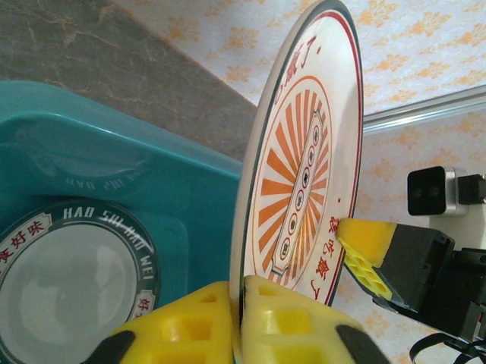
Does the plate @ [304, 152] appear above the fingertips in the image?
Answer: yes
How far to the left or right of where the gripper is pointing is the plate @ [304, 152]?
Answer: 0.03 metres to the right
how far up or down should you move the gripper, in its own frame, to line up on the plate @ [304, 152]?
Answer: 0.02 metres up
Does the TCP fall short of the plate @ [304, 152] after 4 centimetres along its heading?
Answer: yes
